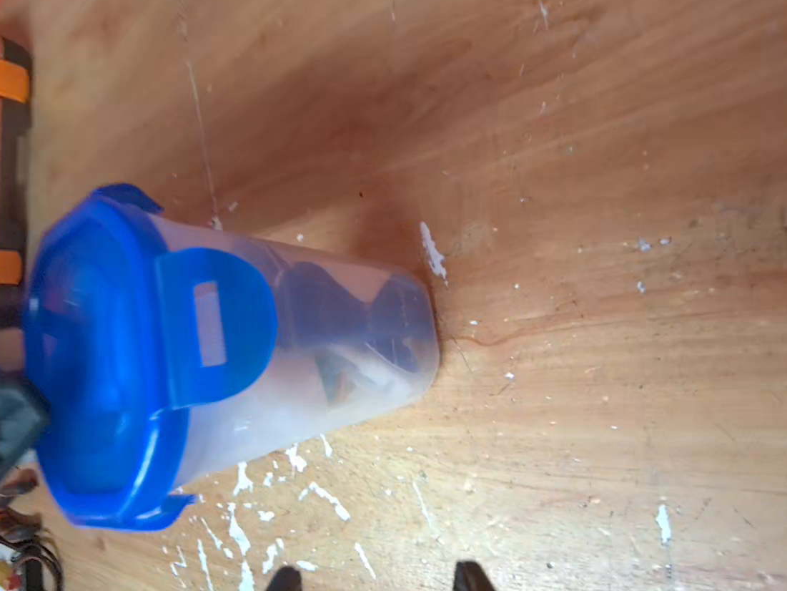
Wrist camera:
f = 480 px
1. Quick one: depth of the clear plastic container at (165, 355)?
About 11.1 centimeters.
